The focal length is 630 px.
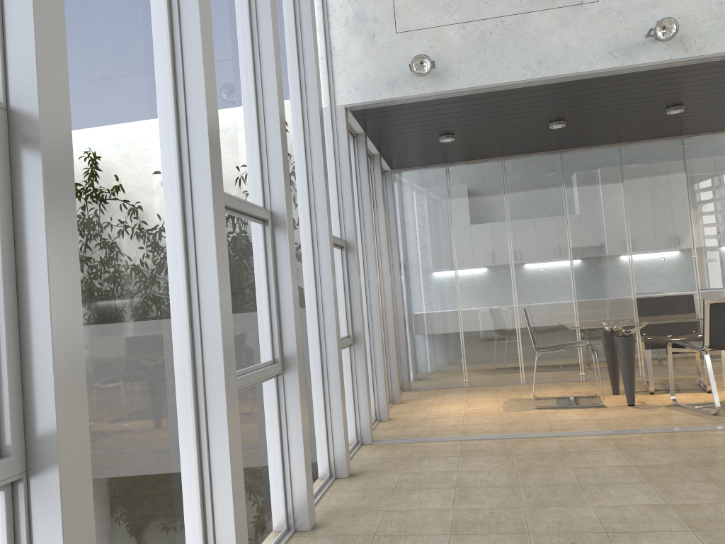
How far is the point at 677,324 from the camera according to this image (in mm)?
6506

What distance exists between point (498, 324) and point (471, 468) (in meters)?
3.63

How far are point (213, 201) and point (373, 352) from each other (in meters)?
3.74

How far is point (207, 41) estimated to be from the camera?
237cm

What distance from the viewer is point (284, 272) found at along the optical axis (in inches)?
125

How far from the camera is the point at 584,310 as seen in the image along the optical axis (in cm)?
726

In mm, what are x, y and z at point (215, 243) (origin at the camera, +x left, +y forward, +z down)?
(534, 2282, -104)

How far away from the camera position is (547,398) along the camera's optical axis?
6.27 metres

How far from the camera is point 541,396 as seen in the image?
647 cm

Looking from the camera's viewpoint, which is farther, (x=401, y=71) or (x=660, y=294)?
(x=660, y=294)

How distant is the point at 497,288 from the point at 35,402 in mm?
6539

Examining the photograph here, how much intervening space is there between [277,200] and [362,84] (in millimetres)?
2185

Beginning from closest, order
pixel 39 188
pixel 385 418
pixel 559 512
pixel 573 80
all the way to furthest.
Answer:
pixel 39 188, pixel 559 512, pixel 573 80, pixel 385 418

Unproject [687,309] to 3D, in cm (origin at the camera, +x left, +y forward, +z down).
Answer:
(-335, 649, 38)

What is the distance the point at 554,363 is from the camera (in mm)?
7321

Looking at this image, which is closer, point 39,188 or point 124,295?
point 39,188

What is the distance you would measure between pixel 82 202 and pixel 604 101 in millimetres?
4955

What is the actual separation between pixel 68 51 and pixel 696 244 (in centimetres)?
704

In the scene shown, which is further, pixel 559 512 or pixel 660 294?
pixel 660 294

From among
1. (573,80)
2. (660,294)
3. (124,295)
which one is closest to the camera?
(124,295)

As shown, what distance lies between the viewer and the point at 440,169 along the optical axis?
762cm

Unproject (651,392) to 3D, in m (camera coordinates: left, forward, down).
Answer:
(-2.79, 6.07, 1.17)

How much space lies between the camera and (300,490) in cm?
313
